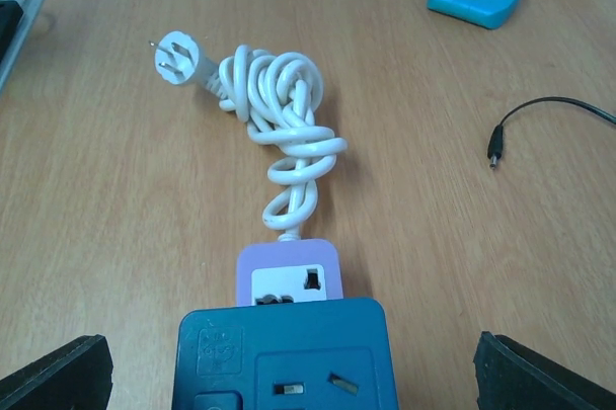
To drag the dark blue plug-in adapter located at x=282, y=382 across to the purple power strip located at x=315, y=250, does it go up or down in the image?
up
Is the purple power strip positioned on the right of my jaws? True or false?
true
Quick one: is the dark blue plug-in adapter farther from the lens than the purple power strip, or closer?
closer
